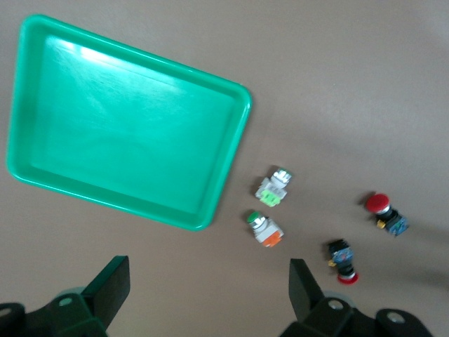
Would you mind estimating how wide the green tray is? Tell me briefly. Answer: Roughly 336 mm.
